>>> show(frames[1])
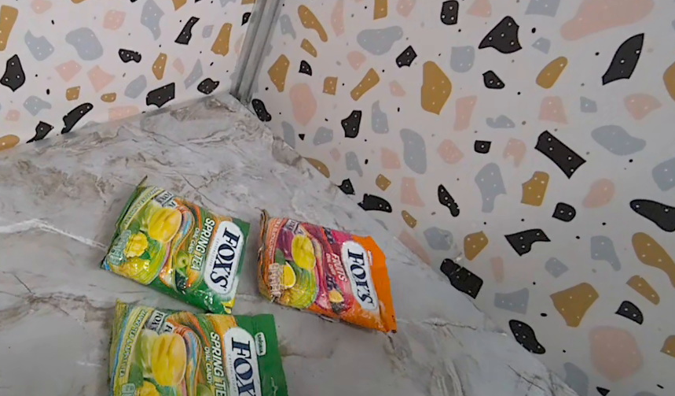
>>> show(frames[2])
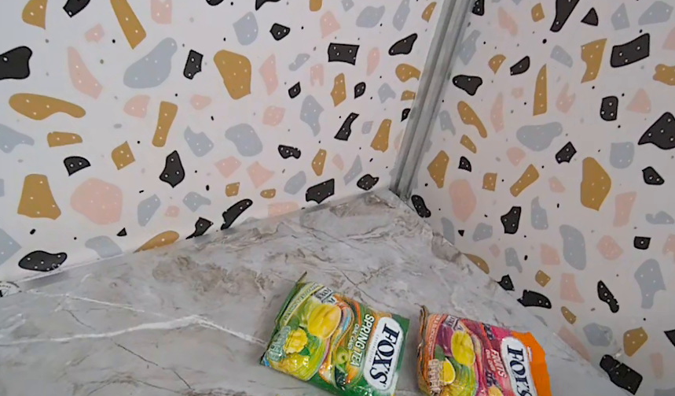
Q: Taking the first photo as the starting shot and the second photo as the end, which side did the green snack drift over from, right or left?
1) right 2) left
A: 2)
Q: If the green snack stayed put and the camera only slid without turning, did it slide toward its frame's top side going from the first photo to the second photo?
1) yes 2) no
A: 1)
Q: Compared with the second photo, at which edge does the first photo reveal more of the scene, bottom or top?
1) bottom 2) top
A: 1)
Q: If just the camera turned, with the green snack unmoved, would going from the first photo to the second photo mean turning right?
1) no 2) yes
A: 1)
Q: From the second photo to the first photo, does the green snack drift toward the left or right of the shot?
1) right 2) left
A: 2)
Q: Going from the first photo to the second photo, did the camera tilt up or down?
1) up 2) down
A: 1)
